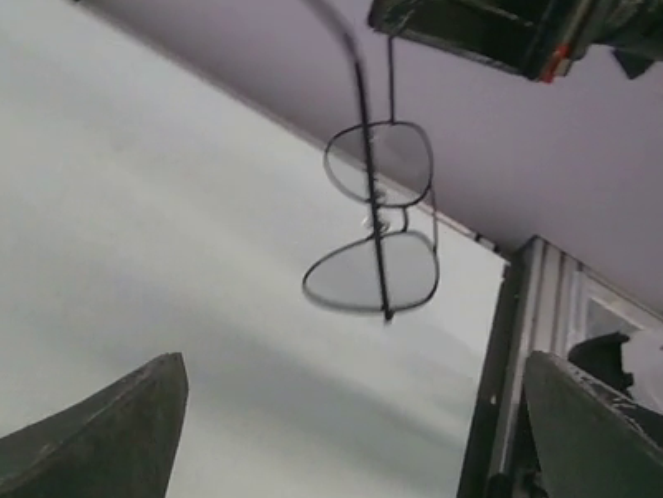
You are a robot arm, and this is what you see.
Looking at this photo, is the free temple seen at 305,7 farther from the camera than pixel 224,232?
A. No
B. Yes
B
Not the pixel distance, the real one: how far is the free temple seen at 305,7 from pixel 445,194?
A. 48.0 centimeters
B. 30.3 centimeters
B
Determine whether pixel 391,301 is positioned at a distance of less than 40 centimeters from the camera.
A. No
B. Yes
A
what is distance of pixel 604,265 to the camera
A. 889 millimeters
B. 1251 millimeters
A
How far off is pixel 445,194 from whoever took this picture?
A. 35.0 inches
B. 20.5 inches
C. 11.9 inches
A
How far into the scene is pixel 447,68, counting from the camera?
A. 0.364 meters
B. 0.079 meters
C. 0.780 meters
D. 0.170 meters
C
